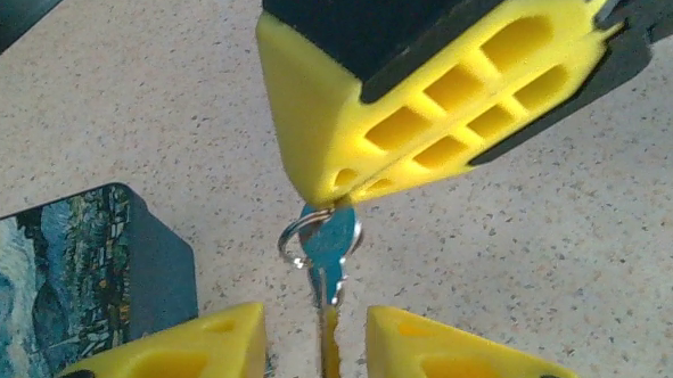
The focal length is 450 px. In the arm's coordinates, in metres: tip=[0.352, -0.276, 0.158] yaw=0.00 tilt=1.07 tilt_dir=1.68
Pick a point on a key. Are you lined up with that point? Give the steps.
Key: pixel (330, 256)
Spot straight below the gripper: (314, 329)
Error right in the picture ≈ 0.005 m
Error up in the picture ≈ 0.012 m
Picture right, in the arm's axes = (cos(yaw), sin(yaw)) = (cos(0.00), sin(0.00)) = (1.000, 0.000)
Picture up, in the arm's axes = (-sin(yaw), cos(yaw)) = (0.000, 1.000)
Move = error right * picture right + error up * picture up = 0.005 * (1.000, 0.000) + 0.012 * (0.000, 1.000) = (0.005, 0.012) m
New position = tip + move = (0.352, -0.276) + (0.005, 0.012) = (0.357, -0.264) m
Distance to move = sqrt(0.005^2 + 0.012^2) = 0.013 m
Lined up (within 0.02 m)? 0.013 < 0.02, so yes
